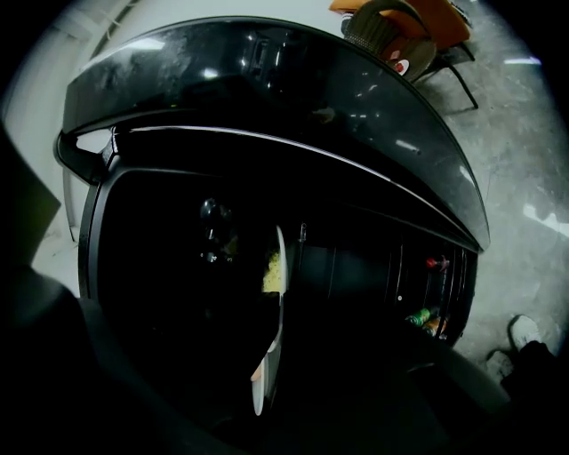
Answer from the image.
> Can you measure the spot at pixel (382, 267) to the spot at pixel (378, 283) (centimetres)? A rough figure will do. Tell me briefly.
About 6 centimeters.
> how far away is the spot at pixel (350, 290) from the camera in this shot
Use centimetres. A rough figure will do. Tell me briefly.
39 centimeters or so.
> 90 centimeters — is the spot at pixel (382, 267) closer than that to the camera?
Yes.
> Estimate the distance from the camera to the spot at pixel (324, 271). Use centimetres. A rough figure will do. Tell me briefly.
Around 38 centimeters.
> What's the range from the camera to the spot at pixel (378, 283) (centimetres)? A rough figure will do. Tell me briefly.
Looks like 41 centimeters.
